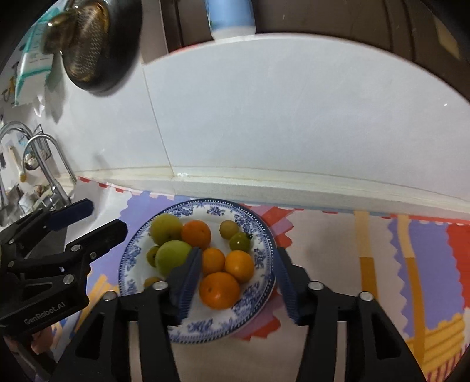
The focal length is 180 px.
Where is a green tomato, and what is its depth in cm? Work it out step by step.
Pixel: (240, 240)
Endpoints: (229, 240), (250, 243)
Apparent size = √((250 − 229)² + (243 − 240)²) = 21 px
Actual size ≈ 2.6 cm
Depth = focal length × actual size ÷ apparent size = 180 × 2.6 ÷ 21 = 22.3 cm
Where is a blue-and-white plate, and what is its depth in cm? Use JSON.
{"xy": [206, 324], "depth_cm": 15.4}
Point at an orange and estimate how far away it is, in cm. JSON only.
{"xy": [219, 291], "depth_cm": 15.9}
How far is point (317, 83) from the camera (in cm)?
15.7
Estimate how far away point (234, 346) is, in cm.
14.1
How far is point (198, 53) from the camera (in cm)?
16.2
